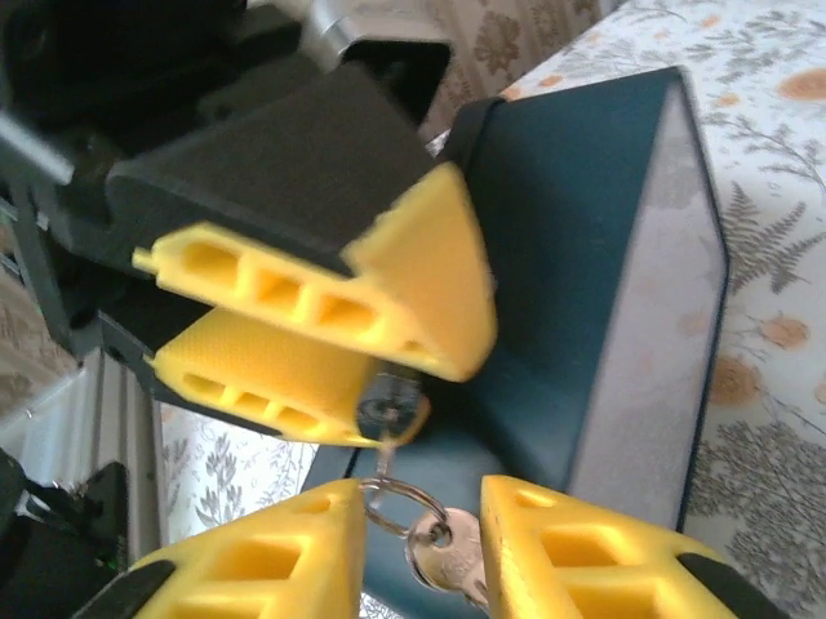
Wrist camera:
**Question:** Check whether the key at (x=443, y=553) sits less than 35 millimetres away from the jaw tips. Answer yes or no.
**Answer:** Yes

